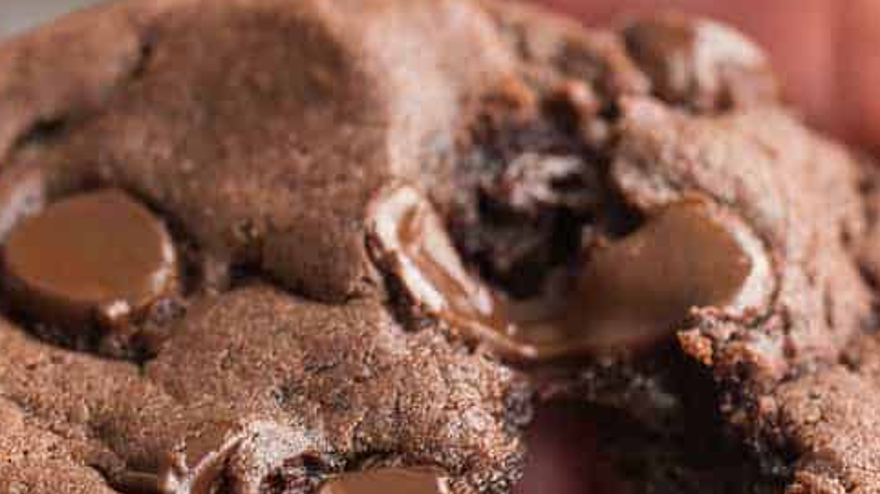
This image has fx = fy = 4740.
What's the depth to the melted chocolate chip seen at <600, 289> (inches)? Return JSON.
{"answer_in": 11.4}

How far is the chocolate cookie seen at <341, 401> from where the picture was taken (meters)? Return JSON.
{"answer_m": 0.283}

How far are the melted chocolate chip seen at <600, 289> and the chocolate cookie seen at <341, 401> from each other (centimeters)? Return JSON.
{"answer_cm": 1.8}

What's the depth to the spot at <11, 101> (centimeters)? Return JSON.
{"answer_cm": 30.5}

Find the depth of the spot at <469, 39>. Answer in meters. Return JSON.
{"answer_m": 0.301}

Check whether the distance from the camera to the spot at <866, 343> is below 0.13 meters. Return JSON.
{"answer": false}

